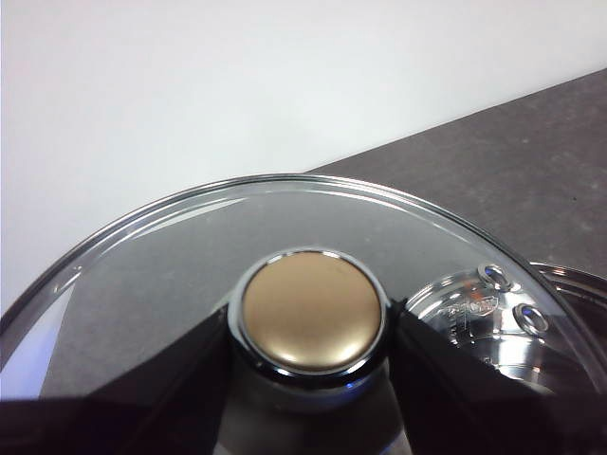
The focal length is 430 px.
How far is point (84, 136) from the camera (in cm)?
66.5
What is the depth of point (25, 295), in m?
0.170
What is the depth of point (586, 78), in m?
0.820
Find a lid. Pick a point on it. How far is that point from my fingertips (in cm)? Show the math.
Where the fingertips would meet: pixel (310, 314), depth ≈ 13.3 cm
Lid: pixel (319, 256), depth ≈ 12.2 cm
Ahead = object depth - fingertip depth = 12.2 - 13.3 = -1.1 cm
Right of the fingertips ≈ 0.3 cm
Down from the fingertips ≈ -1.9 cm
Total distance = √(ahead² + right² + down²) = √((-1.1)² + 0.3² + (-1.9)²) = 2.2 cm
